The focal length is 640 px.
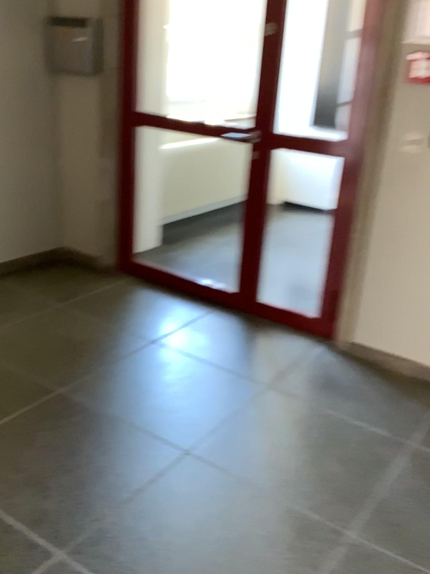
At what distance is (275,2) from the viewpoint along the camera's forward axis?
129 inches

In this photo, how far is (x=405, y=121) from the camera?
3.05m

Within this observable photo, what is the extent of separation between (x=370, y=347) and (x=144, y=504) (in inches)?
65.9

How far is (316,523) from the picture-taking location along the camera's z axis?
2221 millimetres

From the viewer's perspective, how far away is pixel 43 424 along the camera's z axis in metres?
2.63

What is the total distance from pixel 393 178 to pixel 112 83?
77.5 inches

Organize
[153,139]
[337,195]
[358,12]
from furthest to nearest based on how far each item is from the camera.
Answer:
[153,139] → [337,195] → [358,12]

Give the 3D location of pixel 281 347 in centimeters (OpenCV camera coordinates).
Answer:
(36, 33, 347)

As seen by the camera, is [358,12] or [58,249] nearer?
[358,12]

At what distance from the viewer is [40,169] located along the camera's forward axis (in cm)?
432

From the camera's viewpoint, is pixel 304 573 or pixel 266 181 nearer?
pixel 304 573

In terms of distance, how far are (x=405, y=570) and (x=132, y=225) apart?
311 centimetres

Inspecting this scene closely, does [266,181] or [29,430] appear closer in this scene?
[29,430]

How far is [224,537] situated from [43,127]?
10.2 feet

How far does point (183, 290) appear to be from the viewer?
412 cm

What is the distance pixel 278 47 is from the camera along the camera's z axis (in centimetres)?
334

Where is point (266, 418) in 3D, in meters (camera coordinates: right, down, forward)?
(0.22, 0.58, 2.81)

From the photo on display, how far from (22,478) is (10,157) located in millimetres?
2396

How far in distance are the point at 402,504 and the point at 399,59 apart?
198cm

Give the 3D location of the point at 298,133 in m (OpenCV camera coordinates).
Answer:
(0.45, -0.83, 3.43)

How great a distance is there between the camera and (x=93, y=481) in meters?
2.32

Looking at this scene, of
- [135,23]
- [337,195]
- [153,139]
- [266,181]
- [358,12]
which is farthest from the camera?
[153,139]

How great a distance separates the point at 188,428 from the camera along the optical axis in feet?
8.86
